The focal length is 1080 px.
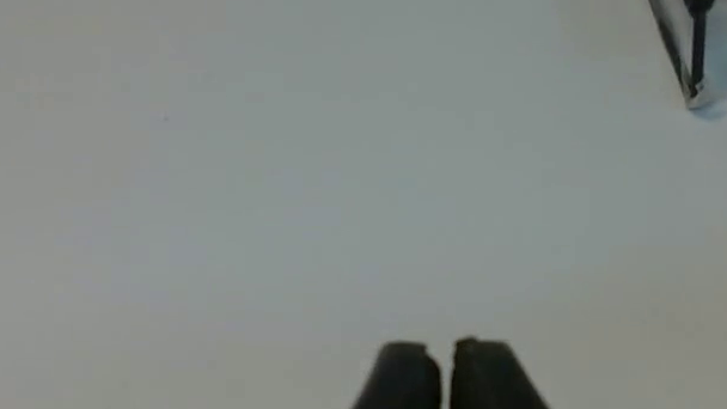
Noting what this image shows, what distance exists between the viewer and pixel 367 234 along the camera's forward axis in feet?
1.101

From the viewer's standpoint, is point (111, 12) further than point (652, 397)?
Yes

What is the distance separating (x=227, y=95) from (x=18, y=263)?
94 mm

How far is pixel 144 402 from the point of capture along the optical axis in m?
0.305

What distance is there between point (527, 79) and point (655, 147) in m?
0.055

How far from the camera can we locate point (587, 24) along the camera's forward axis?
15.55 inches

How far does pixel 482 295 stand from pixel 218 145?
11.5 centimetres

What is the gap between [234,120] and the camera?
0.383 metres

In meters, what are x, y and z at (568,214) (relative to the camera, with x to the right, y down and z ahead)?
(0.063, 0.003, 0.329)

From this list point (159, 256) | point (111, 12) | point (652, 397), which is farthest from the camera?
point (111, 12)

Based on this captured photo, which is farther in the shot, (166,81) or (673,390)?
(166,81)

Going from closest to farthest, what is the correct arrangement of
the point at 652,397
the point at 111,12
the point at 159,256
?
the point at 652,397
the point at 159,256
the point at 111,12

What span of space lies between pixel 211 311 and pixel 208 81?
109 millimetres

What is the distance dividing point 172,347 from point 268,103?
0.106m

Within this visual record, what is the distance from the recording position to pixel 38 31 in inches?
17.20

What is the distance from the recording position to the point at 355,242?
1.096 feet

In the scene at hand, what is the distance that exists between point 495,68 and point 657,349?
5.17 inches

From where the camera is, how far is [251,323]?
1.042 ft

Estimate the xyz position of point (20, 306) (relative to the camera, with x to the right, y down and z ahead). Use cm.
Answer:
(-10.3, 3.1, 33.6)

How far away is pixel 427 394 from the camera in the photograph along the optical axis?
102 millimetres

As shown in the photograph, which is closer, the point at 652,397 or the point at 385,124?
the point at 652,397

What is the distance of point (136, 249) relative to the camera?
0.345 meters

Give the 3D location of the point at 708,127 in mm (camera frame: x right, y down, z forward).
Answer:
(113, -25, 348)
